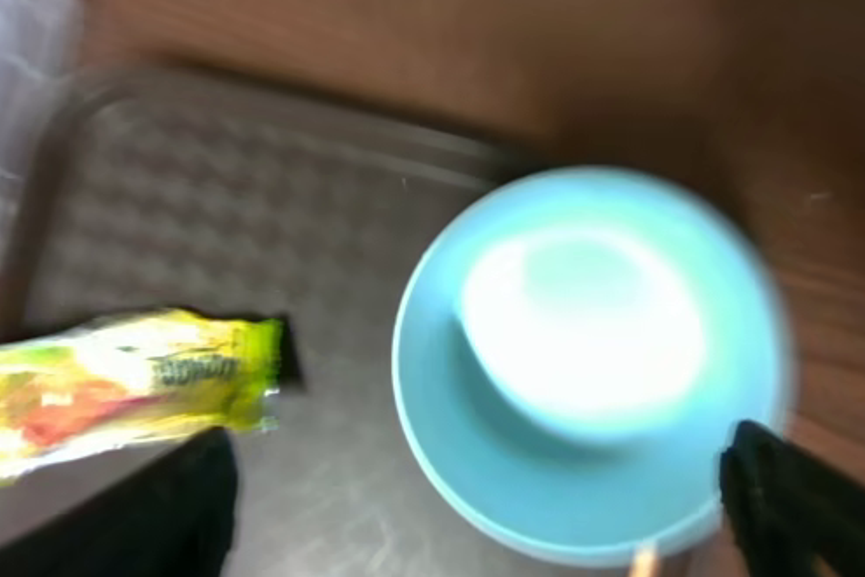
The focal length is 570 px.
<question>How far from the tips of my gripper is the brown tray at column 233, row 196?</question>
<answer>Roughly 18.2 centimeters.</answer>
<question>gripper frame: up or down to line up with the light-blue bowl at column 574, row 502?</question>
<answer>Down.</answer>
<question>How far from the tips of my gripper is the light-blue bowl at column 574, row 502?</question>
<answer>Roughly 12.1 centimeters.</answer>
